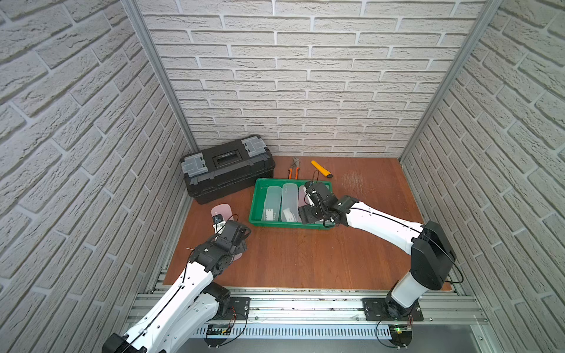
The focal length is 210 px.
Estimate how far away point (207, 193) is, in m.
0.952
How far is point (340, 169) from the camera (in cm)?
118.7
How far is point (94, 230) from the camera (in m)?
0.599
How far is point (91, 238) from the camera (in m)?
0.592
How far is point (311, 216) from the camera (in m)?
0.773
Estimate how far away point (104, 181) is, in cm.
62.4
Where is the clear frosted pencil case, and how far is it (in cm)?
(270, 212), 98.4 cm
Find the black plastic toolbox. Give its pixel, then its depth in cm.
(207, 173), 92.8 cm
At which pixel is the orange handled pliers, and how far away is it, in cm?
(297, 161), 120.5 cm
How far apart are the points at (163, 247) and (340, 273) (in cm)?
77.1
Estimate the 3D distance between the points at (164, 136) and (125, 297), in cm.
62.4
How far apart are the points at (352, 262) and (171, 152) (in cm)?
93.8
